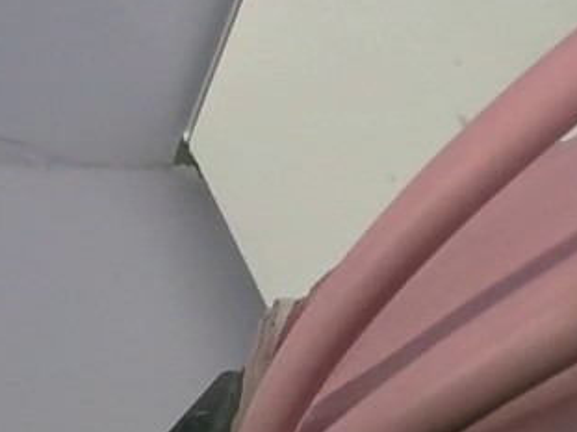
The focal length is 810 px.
the spot at pixel (236,34) camera range (m): 0.703
less depth (the spot at pixel (193,377) vs the spot at pixel (529,384)): spot at pixel (529,384)
deeper of the spot at pixel (288,78) and the spot at pixel (355,279): spot at pixel (288,78)
